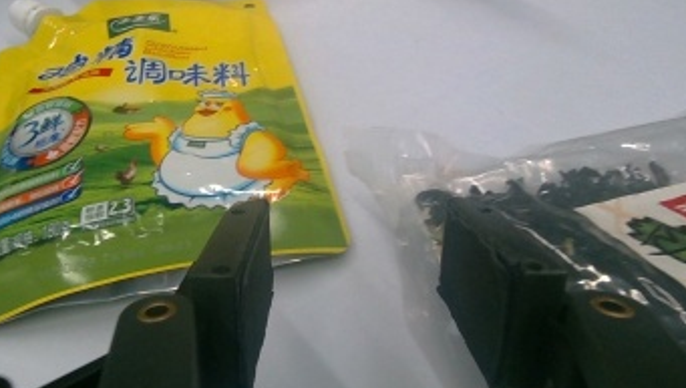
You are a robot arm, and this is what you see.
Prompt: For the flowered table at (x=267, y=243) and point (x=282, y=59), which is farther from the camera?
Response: no flowered table in view

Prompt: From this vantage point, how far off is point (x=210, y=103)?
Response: 200 millimeters

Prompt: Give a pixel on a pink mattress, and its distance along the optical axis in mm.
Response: not in frame

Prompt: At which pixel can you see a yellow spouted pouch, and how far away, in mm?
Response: (x=125, y=161), 166 millimeters

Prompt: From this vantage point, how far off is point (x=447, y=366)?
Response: 147 millimeters

